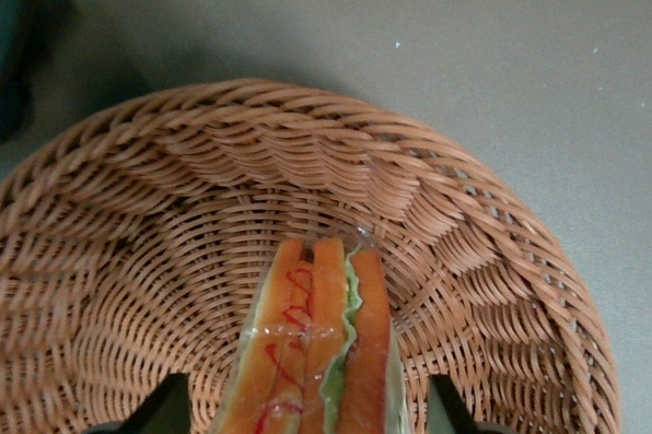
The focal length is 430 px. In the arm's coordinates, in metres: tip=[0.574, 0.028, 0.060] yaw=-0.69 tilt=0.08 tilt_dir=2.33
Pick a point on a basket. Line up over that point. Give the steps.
Basket: pixel (138, 229)
Spot straight below the gripper: (328, 332)
Error right in the picture ~ -0.090 m
Error up in the picture ~ 0.055 m
Picture right, in the arm's axes = (cos(yaw), sin(yaw)) = (cos(-0.69), sin(-0.69)) = (0.771, -0.637)
Picture up, in the arm's axes = (-sin(yaw), cos(yaw)) = (0.637, 0.771)
Move = error right * picture right + error up * picture up = -0.090 * (0.771, -0.637) + 0.055 * (0.637, 0.771) = (-0.034, 0.100) m
New position = tip + move = (0.574, 0.028) + (-0.034, 0.100) = (0.540, 0.128) m
Distance to move = sqrt((-0.034)**2 + 0.100**2) = 0.106 m
Lined up before moving (within 0.02 m)? 0.106 >= 0.02, so no
